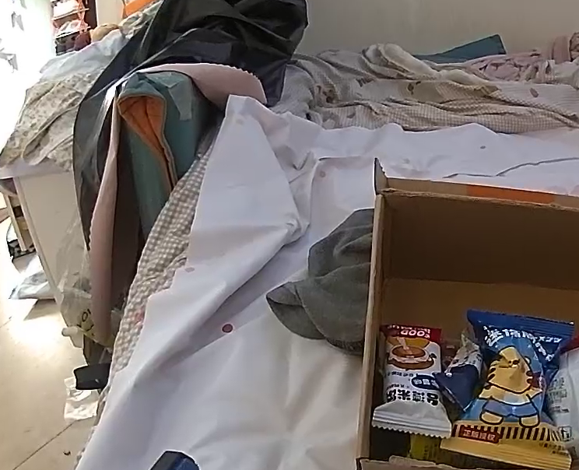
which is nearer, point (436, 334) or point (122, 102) point (436, 334)
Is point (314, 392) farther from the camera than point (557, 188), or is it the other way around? point (557, 188)
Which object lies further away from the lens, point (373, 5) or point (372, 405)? point (373, 5)
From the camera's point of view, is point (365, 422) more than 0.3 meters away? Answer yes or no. no
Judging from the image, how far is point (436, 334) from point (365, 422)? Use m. 0.107 meters
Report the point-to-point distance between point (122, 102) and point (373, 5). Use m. 1.364 meters
